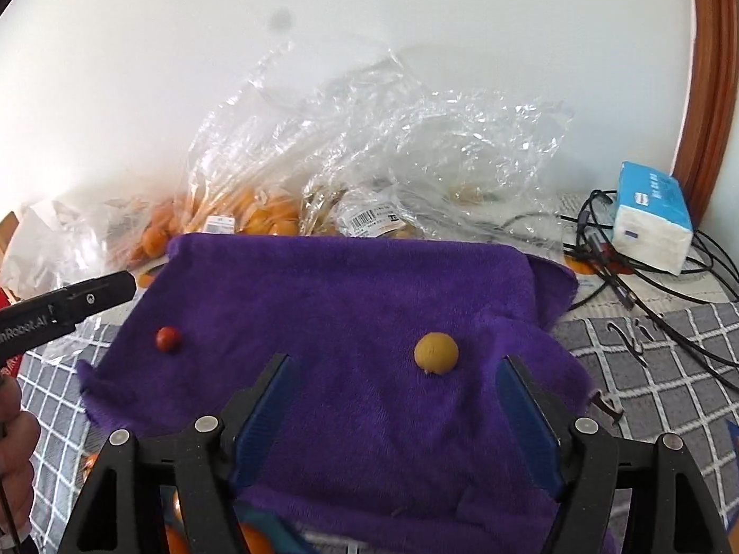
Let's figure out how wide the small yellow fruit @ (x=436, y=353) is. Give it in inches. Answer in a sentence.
The small yellow fruit @ (x=436, y=353) is roughly 1.1 in across.

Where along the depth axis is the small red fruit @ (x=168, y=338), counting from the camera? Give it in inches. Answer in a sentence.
Looking through the camera, the small red fruit @ (x=168, y=338) is about 8.8 in away.

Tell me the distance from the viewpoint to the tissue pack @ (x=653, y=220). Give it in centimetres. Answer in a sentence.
In this image, the depth of the tissue pack @ (x=653, y=220) is roughly 24.1 cm.

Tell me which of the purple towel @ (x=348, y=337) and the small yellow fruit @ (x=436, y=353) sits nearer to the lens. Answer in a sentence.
Comparing the purple towel @ (x=348, y=337) and the small yellow fruit @ (x=436, y=353), the smaller distance from the camera belongs to the small yellow fruit.

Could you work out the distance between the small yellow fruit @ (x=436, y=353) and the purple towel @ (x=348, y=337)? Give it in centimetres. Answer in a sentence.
As the crow flies, the small yellow fruit @ (x=436, y=353) to the purple towel @ (x=348, y=337) is 7.2 cm.

